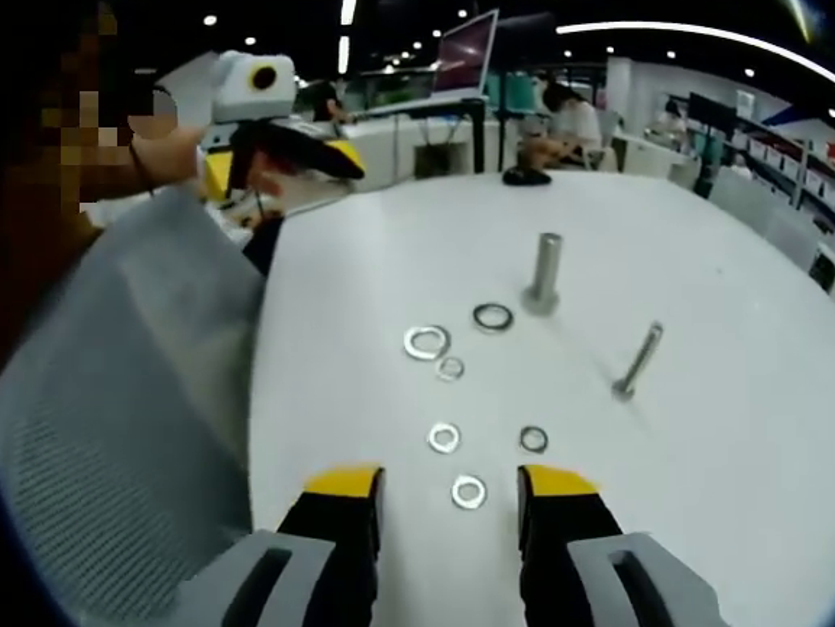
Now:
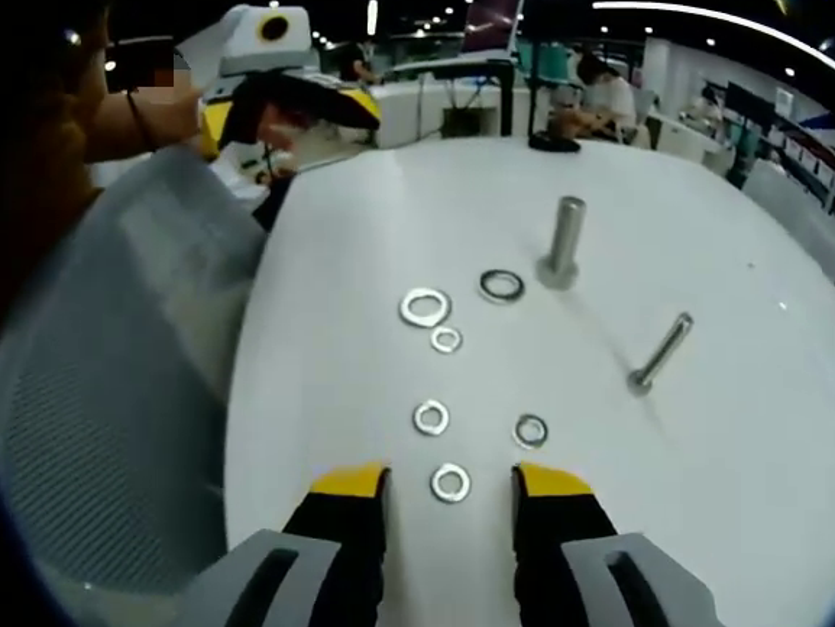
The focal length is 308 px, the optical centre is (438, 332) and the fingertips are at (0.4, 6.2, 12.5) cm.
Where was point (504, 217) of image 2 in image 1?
[487, 254]
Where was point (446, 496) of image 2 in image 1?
[465, 504]
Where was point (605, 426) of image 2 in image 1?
[597, 430]
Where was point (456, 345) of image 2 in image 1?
[458, 373]
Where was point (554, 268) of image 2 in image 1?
[538, 297]
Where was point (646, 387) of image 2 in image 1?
[629, 393]
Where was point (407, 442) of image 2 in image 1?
[424, 460]
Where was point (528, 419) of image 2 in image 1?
[530, 430]
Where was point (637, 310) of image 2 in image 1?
[615, 327]
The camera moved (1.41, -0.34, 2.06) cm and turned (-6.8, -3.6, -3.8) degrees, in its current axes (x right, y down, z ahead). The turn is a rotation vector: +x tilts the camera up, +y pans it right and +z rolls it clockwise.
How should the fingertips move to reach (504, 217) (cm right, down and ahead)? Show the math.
Match in image 1: (487, 254)
Lens distortion: too large to triangulate
Depth by eye ≈ 28.3 cm
Right of the camera ≈ 6.5 cm
Down from the camera ≈ -11.2 cm
From the fingertips = (right, down, depth) − fingertips = (6.5, -11.2, 28.3) − (0.4, 6.2, 12.5) = (6.1, -17.4, 15.8) cm
Would closing now pinch that exact spot? no
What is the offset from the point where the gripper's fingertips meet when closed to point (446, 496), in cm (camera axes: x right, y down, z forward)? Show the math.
Match in image 1: (465, 504)
Lens distortion: too large to triangulate
Depth by eye ≈ 12.6 cm
Right of the camera ≈ 0.4 cm
Down from the camera ≈ 7.5 cm
From the fingertips = (right, down, depth) − fingertips = (0.4, 7.5, 12.6) − (0.4, 6.2, 12.5) = (0.0, 1.3, 0.1) cm
Would closing now pinch that exact spot? maybe
